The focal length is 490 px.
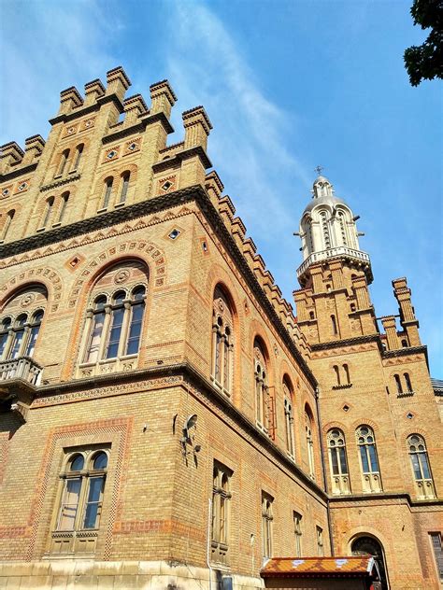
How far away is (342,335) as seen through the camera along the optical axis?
27.3 m

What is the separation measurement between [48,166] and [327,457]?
18.9 metres

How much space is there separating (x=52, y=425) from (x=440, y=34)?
1170cm

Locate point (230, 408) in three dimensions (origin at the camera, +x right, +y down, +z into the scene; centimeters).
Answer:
(25, 321, 1379)

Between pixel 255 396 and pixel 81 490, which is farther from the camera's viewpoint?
pixel 255 396

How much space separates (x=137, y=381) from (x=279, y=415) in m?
9.28

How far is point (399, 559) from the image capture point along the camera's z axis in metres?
20.6

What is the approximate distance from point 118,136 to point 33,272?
21.1 ft

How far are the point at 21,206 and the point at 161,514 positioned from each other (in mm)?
14004

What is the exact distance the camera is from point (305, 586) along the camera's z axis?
43.1 ft

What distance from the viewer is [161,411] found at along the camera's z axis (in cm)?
1111

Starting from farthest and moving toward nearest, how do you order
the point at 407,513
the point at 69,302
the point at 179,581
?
the point at 407,513 > the point at 69,302 > the point at 179,581

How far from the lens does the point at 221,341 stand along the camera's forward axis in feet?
50.6

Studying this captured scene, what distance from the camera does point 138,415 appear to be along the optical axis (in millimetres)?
11305

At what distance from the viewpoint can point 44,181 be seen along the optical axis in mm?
19391

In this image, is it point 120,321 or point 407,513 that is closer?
point 120,321

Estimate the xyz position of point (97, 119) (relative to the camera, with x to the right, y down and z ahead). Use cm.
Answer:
(-514, -728, 2023)

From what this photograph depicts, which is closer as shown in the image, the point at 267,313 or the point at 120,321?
the point at 120,321

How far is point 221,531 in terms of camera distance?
12539 millimetres

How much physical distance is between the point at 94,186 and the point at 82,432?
9523 mm

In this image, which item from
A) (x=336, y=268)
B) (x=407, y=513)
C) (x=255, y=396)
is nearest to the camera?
(x=255, y=396)

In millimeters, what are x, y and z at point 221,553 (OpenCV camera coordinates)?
(-12, 6411, 12086)

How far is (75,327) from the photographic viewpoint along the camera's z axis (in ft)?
46.1
